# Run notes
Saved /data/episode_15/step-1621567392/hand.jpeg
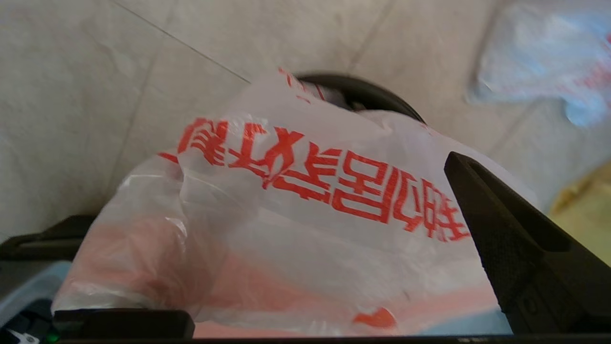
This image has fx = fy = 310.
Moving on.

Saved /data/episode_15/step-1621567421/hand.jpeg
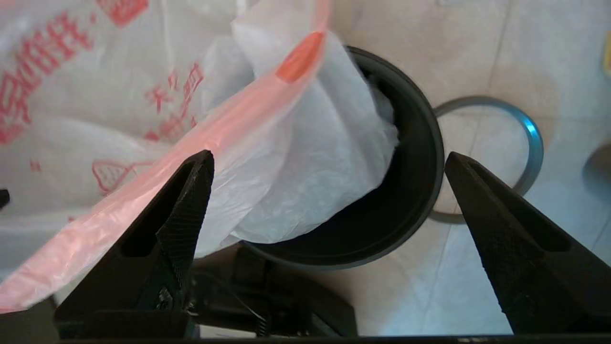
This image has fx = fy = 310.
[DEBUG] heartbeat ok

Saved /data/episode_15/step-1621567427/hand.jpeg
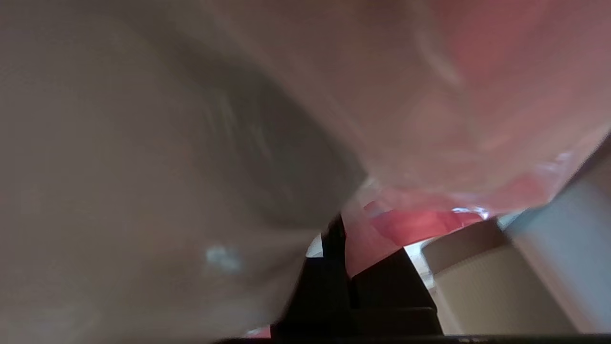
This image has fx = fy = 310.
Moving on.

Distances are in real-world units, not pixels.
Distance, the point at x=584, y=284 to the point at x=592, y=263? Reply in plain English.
The actual distance between the point at x=584, y=284 and the point at x=592, y=263 is close to 6.0 cm.
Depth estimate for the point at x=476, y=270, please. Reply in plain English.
From the viewpoint of this photo, the point at x=476, y=270 is 81.4 cm away.
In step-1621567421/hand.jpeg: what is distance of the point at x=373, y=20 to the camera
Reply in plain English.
From where the picture was taken, the point at x=373, y=20 is about 46.6 cm away.
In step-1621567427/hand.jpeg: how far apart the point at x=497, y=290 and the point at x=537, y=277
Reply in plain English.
In the real scene, the point at x=497, y=290 and the point at x=537, y=277 are separated by 13.2 cm, point to point.
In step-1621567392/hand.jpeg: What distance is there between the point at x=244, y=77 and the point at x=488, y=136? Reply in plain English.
Taking depth into account, the point at x=244, y=77 and the point at x=488, y=136 are 42.0 cm apart.
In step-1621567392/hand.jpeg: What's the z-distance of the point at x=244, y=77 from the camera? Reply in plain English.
Relative to the camera, the point at x=244, y=77 sits at a depth of 51.2 cm.
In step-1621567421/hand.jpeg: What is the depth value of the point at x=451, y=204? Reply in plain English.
Along the camera's viewing axis, the point at x=451, y=204 is 65.3 cm out.
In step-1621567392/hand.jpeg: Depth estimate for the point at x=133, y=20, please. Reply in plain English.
The distance from the camera to the point at x=133, y=20 is 49.9 cm.
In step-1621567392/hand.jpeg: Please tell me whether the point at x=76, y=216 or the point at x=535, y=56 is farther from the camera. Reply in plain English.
Measured from the camera, the farther of the point at x=76, y=216 and the point at x=535, y=56 is the point at x=76, y=216.
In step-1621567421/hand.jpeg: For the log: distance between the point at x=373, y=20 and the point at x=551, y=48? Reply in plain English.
The real-world distance between the point at x=373, y=20 and the point at x=551, y=48 is approximately 29.2 cm.
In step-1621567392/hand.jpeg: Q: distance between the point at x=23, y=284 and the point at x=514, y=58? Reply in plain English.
A string stretched from the point at x=23, y=284 to the point at x=514, y=58 would measure 74.5 cm.
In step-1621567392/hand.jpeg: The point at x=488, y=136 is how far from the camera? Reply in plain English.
The point at x=488, y=136 sits 51.4 cm from the camera.
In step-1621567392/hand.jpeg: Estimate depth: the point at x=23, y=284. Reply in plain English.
By my estimate, the point at x=23, y=284 is 39.9 cm from the camera.
